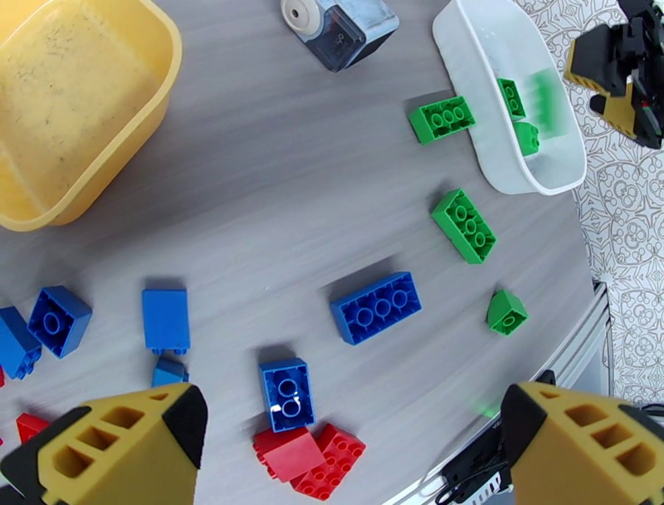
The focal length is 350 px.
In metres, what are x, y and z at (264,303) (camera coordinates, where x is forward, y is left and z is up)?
(0.238, 0.055, -0.041)

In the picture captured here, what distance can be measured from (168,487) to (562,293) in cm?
47.4

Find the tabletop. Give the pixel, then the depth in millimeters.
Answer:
(249,166), 241 millimeters

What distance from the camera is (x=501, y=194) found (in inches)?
13.76

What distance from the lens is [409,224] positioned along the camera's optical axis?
294 millimetres

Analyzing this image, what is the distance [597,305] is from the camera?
1.465 ft

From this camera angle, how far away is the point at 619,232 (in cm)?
41.3

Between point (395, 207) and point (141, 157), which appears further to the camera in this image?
point (395, 207)

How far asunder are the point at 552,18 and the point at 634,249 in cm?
37.6

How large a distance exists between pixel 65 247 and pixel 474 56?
371 mm

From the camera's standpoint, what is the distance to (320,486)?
22.3 cm

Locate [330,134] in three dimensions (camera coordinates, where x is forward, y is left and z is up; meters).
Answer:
(0.270, 0.010, 0.087)

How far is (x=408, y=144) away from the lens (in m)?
0.301

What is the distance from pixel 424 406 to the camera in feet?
0.944

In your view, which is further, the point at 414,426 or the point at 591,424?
the point at 414,426

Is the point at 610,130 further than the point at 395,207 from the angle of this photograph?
Yes

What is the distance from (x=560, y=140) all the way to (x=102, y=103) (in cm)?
47.6

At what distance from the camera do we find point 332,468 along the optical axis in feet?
0.748
